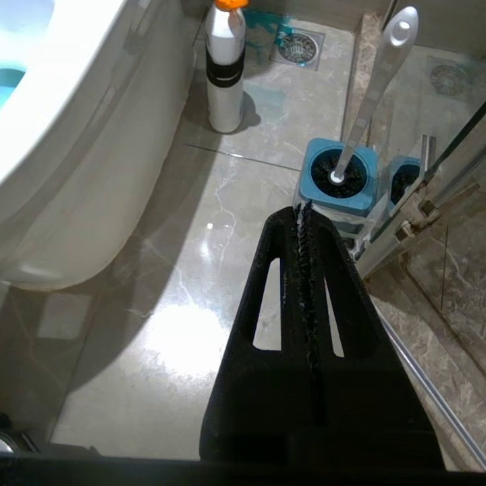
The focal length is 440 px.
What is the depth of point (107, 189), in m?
0.620
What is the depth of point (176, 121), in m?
0.798
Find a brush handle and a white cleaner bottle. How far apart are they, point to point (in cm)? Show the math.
Brush handle: at (401, 31), depth ≈ 34.7 cm
White cleaner bottle: at (223, 24), depth ≈ 59.5 cm
Difference across the image ≈ 20.7 cm
Depth difference = 59.5 − 34.7 = 24.8 cm
Total distance = √(difference across the image² + depth difference²) = √(20.7² + 24.8²) = 32.3 cm
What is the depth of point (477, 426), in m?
0.608
